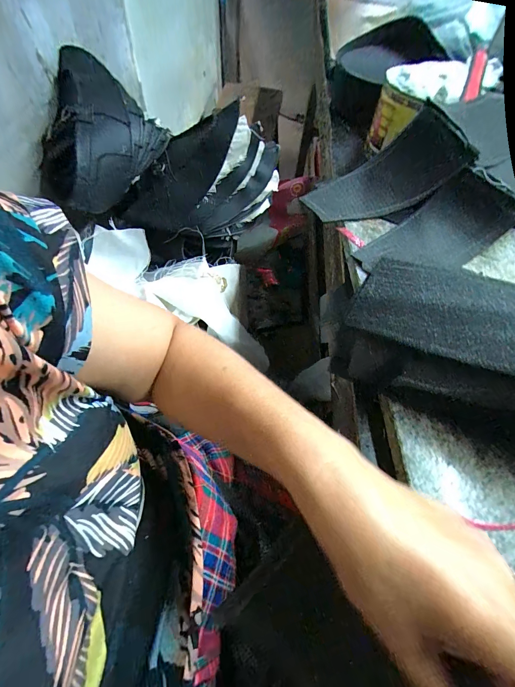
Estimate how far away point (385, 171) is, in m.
0.391
